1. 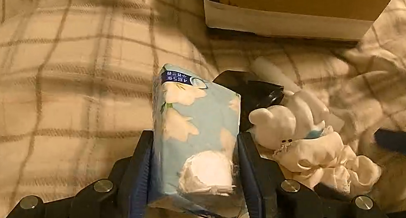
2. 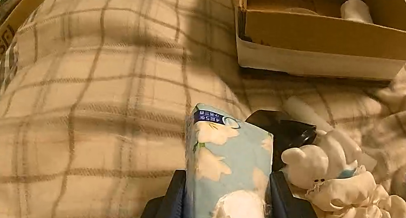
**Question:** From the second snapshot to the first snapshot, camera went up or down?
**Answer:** Down

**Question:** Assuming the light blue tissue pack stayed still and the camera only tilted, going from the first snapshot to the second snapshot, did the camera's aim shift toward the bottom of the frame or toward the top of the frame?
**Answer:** Toward the top of the frame

